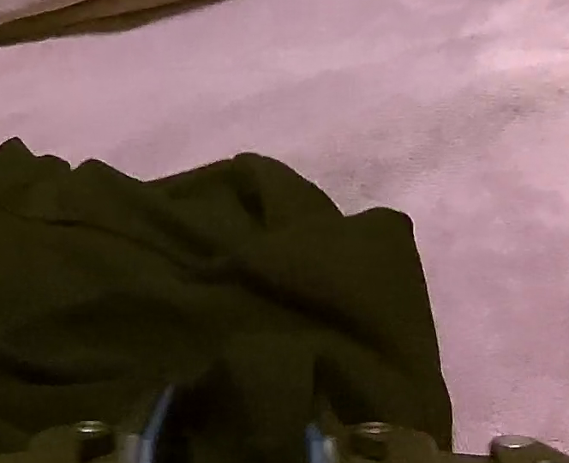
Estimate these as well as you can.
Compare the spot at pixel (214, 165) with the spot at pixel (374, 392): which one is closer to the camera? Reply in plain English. The closer one is the spot at pixel (374, 392).
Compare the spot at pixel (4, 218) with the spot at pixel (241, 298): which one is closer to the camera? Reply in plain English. The closer one is the spot at pixel (241, 298).
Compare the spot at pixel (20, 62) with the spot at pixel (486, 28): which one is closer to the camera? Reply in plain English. The closer one is the spot at pixel (486, 28).
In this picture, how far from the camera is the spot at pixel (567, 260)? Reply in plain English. Roughly 201 millimeters.
